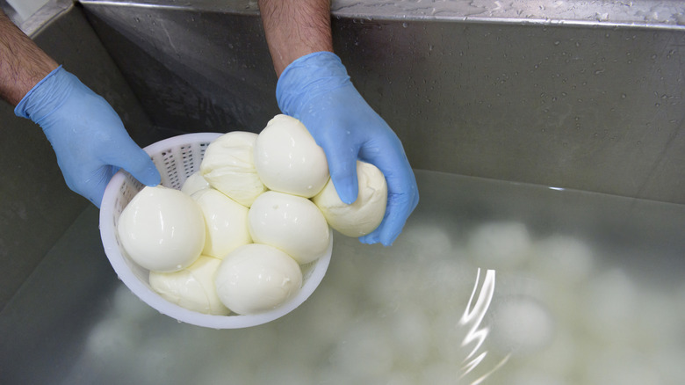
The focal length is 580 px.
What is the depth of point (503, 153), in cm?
83.2
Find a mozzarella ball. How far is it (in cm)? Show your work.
Location: (257, 279)
Edges: (216, 286), (301, 272)
Apparent size = sqrt((301 - 216)^2 + (286 - 272)^2) = 86 px
True size: about 8.8 cm
Depth = focal length * true size / apparent size = 580 * 8.8 / 86 = 59.3 cm
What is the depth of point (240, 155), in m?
0.652
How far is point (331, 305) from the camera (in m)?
0.804
